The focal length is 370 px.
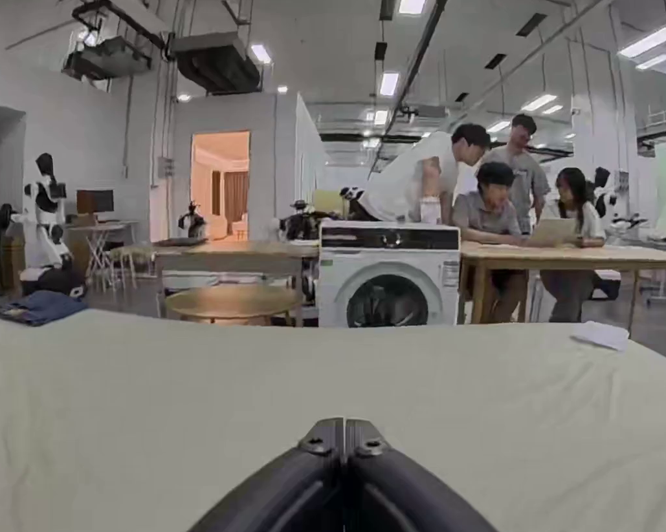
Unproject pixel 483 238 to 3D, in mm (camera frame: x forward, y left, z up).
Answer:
(2024, -873, 157)

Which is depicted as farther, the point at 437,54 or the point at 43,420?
the point at 437,54

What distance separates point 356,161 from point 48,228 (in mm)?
6824

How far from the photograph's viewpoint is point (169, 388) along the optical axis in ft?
2.008

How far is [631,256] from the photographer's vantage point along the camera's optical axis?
1.481m

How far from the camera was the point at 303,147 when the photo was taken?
22.697 feet

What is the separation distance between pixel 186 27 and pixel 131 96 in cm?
156.8

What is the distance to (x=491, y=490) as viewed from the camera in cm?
35.7

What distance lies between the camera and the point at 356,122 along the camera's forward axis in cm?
861.0

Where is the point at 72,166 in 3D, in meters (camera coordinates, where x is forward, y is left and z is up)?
(4.492, 3.895, 1.469)

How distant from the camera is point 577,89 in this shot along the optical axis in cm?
530.8

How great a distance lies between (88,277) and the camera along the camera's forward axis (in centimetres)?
415.3

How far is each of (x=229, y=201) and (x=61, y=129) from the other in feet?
10.813

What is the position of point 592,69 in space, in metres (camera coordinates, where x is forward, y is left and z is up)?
(4.912, -4.662, 3.547)

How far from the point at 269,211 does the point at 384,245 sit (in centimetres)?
512.1

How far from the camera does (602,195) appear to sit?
3.358m

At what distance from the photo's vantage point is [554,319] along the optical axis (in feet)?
7.012

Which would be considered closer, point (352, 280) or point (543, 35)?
point (352, 280)

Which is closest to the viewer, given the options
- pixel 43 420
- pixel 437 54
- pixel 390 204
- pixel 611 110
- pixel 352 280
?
pixel 43 420

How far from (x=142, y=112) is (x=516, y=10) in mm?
7262

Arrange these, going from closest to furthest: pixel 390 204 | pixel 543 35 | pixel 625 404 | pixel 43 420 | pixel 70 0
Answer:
pixel 43 420 → pixel 625 404 → pixel 390 204 → pixel 70 0 → pixel 543 35

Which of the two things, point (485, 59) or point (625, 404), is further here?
point (485, 59)

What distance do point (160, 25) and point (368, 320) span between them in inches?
182.66
